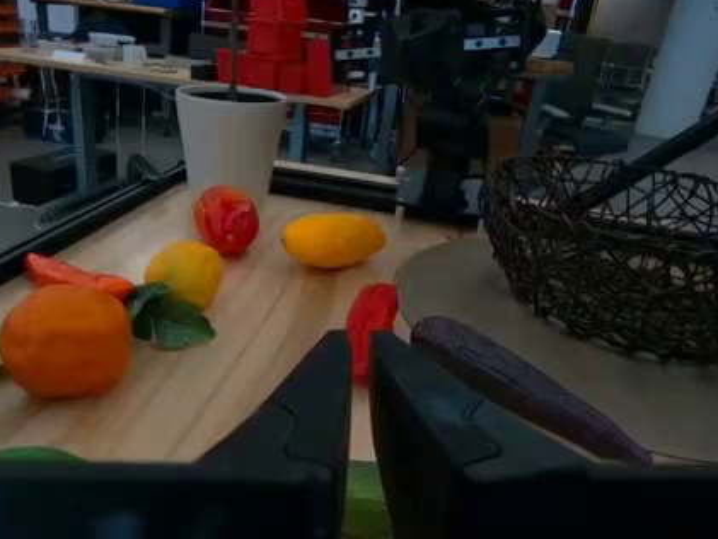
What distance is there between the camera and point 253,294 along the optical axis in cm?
49.2

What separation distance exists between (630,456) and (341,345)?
29.9cm

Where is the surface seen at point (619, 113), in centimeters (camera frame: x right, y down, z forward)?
(239.3, -143.9, 523.6)

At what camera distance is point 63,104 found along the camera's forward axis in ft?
12.104

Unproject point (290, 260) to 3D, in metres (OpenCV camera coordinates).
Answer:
(-0.071, -0.010, 0.569)

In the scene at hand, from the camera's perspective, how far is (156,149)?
12.416 feet

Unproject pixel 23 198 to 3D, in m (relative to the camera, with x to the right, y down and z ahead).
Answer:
(-1.793, -0.378, 2.804)

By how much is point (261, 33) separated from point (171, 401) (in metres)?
2.066

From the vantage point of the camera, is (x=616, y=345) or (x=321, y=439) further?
(x=616, y=345)

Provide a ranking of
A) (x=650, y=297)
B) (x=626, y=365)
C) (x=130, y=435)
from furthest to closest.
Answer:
(x=626, y=365) > (x=650, y=297) > (x=130, y=435)

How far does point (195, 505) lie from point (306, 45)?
7.751 feet

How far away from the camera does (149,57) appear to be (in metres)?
2.762

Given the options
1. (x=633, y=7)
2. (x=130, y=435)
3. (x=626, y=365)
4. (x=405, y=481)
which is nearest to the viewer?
(x=405, y=481)

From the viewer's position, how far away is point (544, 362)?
453 millimetres

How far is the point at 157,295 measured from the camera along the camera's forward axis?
39.2 centimetres

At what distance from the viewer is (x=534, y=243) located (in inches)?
18.76

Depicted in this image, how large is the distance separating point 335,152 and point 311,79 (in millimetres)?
1978

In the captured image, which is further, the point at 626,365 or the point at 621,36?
the point at 621,36

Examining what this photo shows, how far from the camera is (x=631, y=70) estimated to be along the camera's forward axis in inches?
202.53

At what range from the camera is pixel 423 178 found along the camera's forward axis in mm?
749

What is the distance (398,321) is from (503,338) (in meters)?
0.090

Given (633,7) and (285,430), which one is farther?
(633,7)

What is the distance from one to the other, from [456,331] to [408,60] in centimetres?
24.0
